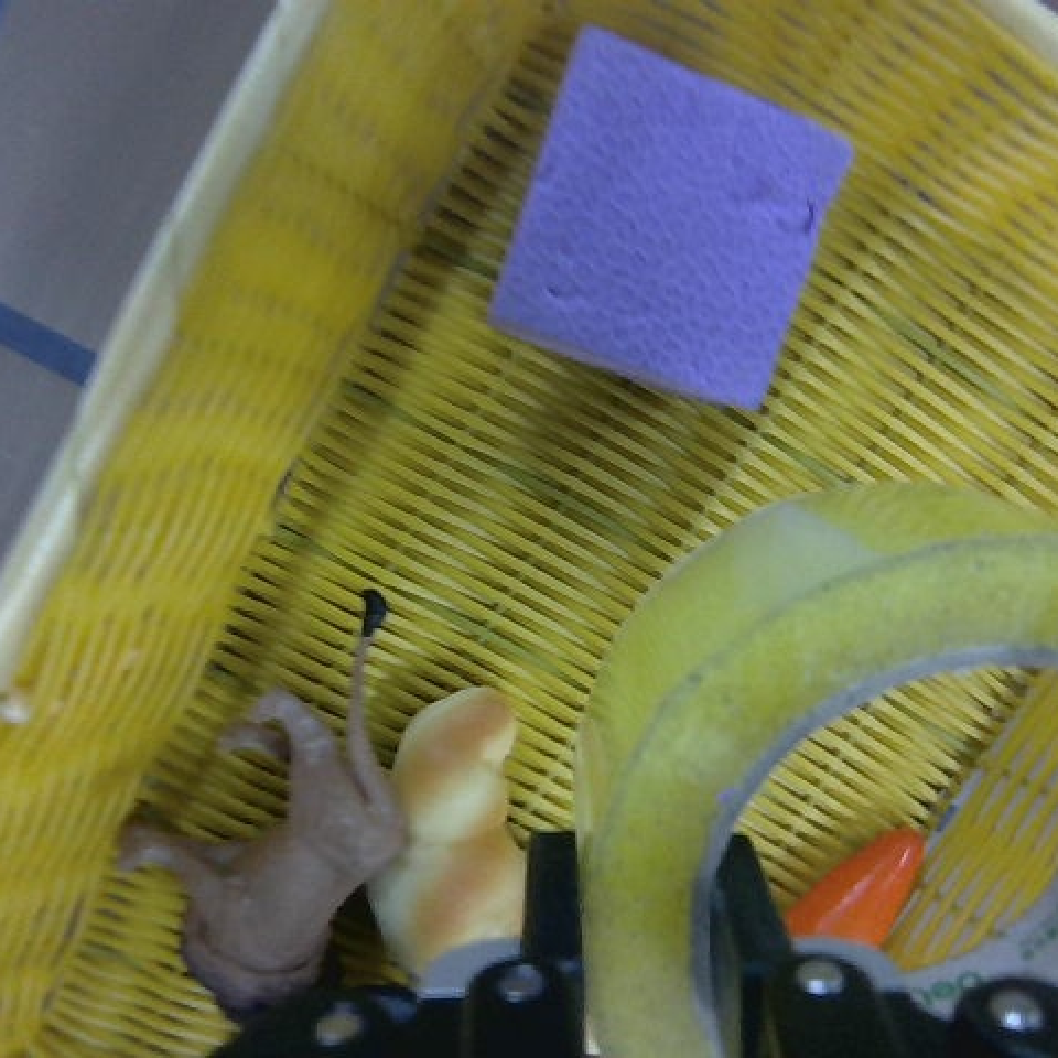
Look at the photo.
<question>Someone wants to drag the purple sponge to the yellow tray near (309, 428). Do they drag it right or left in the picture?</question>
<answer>left</answer>
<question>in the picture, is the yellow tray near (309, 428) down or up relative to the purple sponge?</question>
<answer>down</answer>
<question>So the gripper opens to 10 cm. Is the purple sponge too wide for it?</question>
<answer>no</answer>
